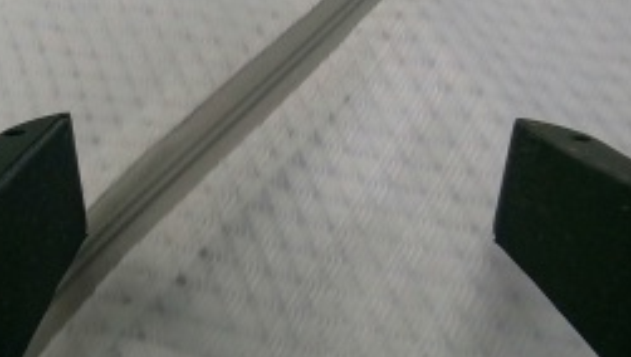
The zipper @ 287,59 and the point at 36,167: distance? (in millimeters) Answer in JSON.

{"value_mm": 75}

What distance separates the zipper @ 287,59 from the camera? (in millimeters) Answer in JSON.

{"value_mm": 140}

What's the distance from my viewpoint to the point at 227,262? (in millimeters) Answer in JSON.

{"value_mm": 121}

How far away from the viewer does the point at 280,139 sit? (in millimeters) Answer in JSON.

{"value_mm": 132}

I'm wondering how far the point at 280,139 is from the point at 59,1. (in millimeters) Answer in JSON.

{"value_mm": 74}

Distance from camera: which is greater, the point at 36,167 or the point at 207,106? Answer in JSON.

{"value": "point at 207,106"}

